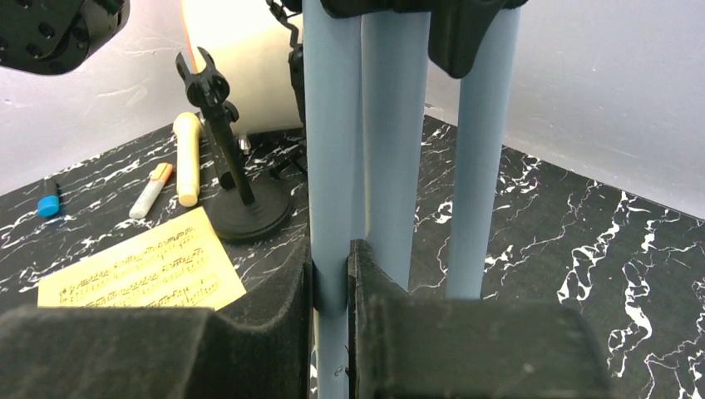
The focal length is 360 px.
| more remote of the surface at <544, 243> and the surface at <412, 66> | The surface at <544, 243>. |
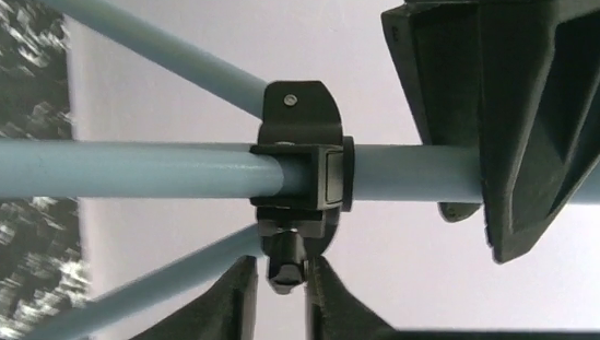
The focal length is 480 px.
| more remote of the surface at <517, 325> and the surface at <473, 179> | The surface at <517, 325>. |
